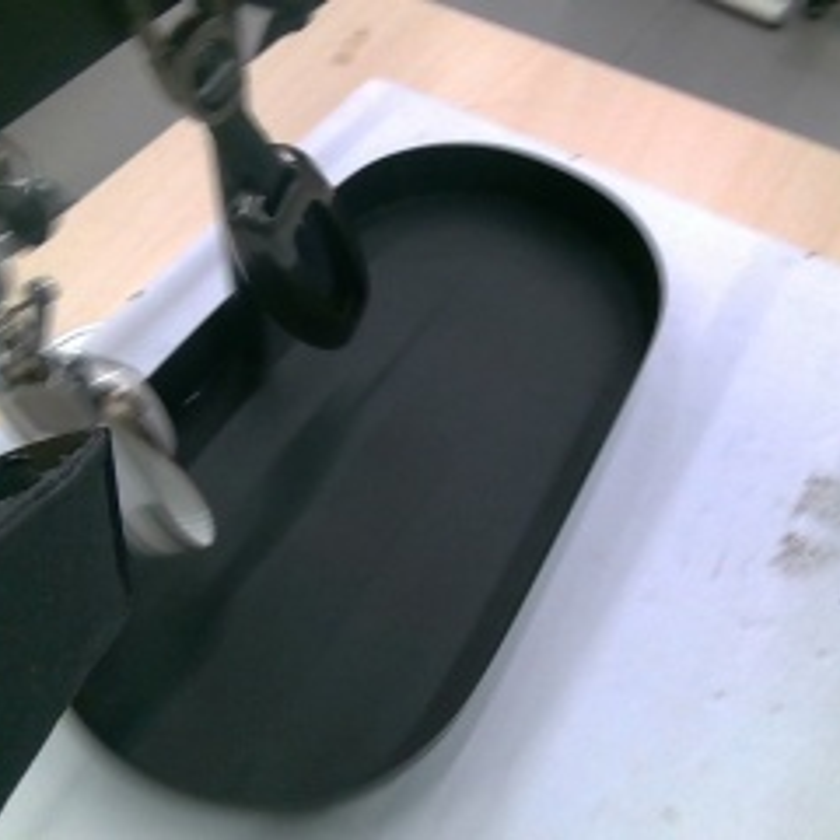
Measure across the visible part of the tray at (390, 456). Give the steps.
Real size: about 15.7 cm
Edge pixels: (157, 371), (537, 566)
Size in pixels = sqrt((537 - 157)^2 + (566 - 371)^2) = 427 px
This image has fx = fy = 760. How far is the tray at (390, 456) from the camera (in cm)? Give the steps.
Depth = focal length * real size / size in pixels = 760 * 15.7 / 427 = 27.9 cm
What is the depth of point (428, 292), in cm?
34.6
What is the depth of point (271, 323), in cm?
31.7
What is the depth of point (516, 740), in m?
0.246
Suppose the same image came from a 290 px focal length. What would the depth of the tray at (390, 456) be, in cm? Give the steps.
Depth = focal length * real size / size in pixels = 290 * 15.7 / 427 = 10.7 cm
